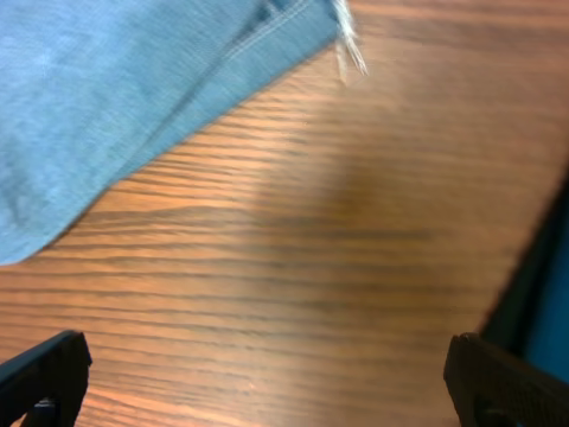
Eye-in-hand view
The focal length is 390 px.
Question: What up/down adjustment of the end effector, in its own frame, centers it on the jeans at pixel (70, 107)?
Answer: Up: 0.038m

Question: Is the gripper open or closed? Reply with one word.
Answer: Open

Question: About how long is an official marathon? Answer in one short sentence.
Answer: An official marathon is about 42.2 kilometres long.

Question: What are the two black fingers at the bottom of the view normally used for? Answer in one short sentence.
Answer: They are normally used to grasp and hold objects.

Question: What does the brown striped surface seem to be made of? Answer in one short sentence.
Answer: It seems to be made of wood, or something with a wood-grain finish.

